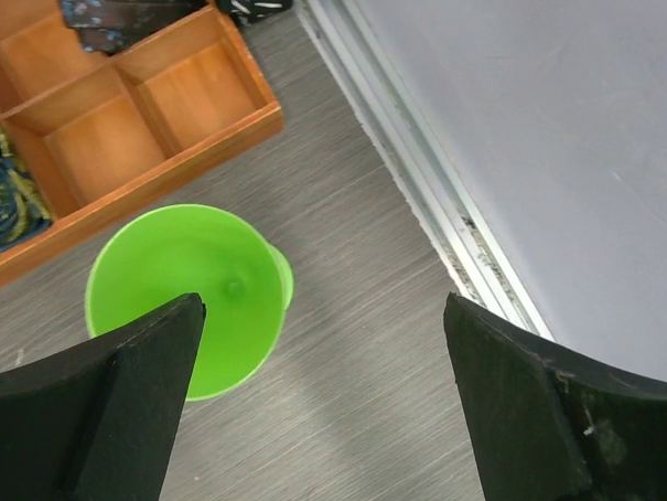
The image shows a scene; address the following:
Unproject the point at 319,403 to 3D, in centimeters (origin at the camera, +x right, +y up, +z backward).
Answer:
(-1.2, -12.2, -34.5)

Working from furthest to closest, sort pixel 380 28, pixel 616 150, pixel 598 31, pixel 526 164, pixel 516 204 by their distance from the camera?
pixel 380 28
pixel 516 204
pixel 526 164
pixel 616 150
pixel 598 31

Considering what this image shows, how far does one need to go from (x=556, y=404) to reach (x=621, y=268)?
0.228 m

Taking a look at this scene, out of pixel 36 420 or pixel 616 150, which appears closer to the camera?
pixel 36 420

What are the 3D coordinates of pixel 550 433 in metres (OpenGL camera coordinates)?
(0.040, -0.034, -0.080)

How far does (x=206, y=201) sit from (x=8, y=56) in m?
0.192

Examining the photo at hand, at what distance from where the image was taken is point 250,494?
33.9cm

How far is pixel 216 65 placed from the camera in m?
0.344

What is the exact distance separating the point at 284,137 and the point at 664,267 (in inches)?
10.51

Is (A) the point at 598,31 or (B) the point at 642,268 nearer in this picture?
(A) the point at 598,31

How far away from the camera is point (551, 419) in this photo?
0.079 metres

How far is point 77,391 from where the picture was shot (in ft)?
0.249

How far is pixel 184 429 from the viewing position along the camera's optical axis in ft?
1.110

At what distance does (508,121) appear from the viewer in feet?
0.927

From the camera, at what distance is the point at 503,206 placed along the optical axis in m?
0.348

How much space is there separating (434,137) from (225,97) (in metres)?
0.178

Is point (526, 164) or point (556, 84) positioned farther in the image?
point (526, 164)

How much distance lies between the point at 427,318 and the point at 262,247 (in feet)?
0.666

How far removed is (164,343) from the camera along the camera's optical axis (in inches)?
4.57

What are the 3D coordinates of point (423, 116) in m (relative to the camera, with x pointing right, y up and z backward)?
(0.078, 0.116, -0.374)

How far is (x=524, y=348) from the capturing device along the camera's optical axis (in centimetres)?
9.5

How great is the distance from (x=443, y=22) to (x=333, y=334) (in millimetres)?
239

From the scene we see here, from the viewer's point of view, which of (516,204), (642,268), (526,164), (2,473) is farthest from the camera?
(516,204)
